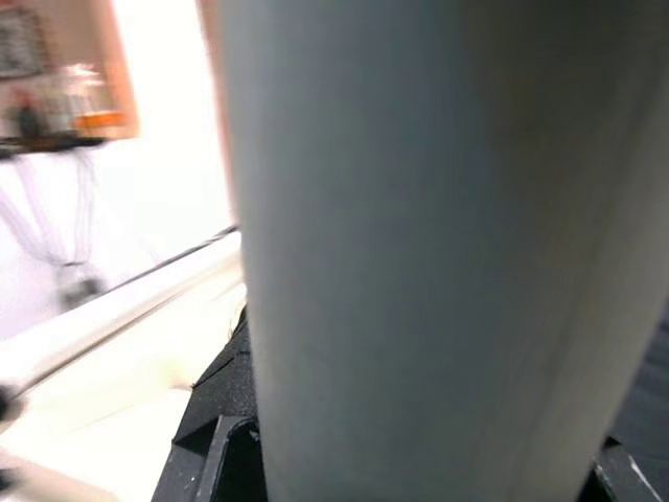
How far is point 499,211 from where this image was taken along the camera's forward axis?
0.145ft

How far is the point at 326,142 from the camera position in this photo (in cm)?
4.5

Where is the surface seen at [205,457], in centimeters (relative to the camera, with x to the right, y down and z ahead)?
(-1.9, 3.1, 6.2)

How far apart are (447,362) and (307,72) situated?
0.120 ft

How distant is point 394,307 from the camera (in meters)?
0.049

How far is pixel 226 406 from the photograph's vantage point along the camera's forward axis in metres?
0.067

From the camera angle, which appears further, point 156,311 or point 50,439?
point 156,311

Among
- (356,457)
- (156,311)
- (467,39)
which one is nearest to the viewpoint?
(467,39)

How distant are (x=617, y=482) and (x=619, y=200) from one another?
0.144 feet

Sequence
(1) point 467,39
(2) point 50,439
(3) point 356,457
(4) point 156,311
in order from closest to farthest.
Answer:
1. (1) point 467,39
2. (3) point 356,457
3. (2) point 50,439
4. (4) point 156,311

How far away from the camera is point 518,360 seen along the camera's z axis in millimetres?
51

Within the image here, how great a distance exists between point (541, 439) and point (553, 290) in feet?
0.077

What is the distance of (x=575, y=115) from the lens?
41mm

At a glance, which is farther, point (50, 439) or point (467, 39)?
point (50, 439)

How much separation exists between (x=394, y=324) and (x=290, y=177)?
2.1cm

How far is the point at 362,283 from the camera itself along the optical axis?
49 millimetres

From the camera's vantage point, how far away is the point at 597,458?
64 mm

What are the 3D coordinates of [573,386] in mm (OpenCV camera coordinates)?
(30, 17, 54)

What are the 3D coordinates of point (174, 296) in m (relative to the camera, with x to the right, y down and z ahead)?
(-0.181, 0.054, 0.483)

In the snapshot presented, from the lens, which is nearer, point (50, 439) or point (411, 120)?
point (411, 120)

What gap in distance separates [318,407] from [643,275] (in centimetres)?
4.3

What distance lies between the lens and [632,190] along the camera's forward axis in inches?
1.74
